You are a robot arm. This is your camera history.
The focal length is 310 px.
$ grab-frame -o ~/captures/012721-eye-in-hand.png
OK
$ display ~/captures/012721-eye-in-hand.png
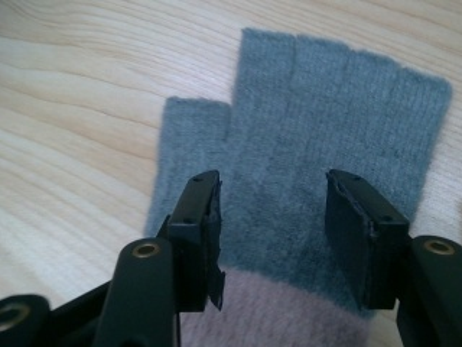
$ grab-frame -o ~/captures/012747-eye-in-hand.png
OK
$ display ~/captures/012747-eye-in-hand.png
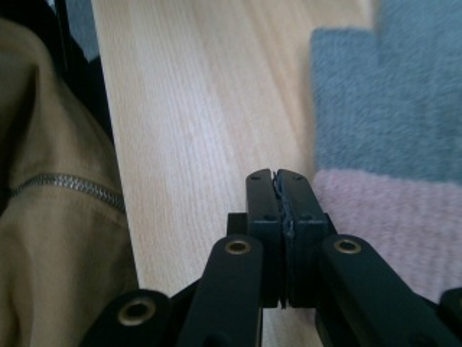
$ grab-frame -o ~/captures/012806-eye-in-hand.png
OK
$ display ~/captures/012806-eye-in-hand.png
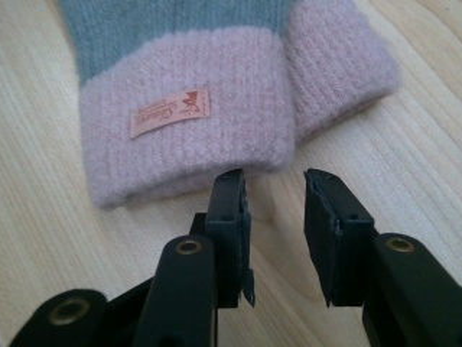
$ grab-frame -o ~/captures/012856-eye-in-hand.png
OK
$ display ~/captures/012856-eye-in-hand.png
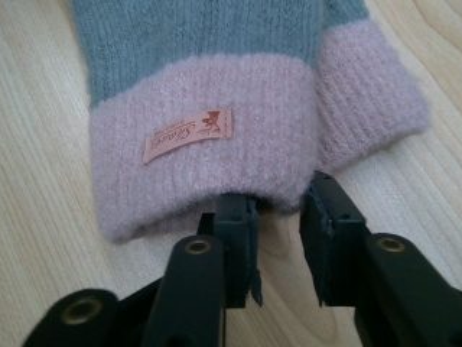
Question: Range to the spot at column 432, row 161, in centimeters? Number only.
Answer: 12.8

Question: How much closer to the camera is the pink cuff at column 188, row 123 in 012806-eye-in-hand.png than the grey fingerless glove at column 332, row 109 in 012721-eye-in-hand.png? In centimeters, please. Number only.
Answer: 3.0

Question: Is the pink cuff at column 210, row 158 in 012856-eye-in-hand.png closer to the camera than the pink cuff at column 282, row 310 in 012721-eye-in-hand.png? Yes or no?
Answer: yes

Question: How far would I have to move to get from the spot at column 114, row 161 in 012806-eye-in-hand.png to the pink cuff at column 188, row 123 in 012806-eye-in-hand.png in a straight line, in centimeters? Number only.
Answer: 3.2

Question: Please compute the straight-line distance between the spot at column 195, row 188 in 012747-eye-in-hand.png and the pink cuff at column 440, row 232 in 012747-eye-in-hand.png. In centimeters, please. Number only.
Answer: 9.1

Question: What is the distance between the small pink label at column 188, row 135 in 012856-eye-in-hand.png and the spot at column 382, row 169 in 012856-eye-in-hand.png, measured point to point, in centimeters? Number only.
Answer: 8.3

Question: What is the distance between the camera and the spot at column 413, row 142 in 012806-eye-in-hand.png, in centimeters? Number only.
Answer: 13.0

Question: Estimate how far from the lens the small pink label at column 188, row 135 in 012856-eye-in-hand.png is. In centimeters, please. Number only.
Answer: 9.8

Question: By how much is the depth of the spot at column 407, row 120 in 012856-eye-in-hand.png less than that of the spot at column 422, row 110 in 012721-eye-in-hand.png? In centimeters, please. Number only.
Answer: 2.1

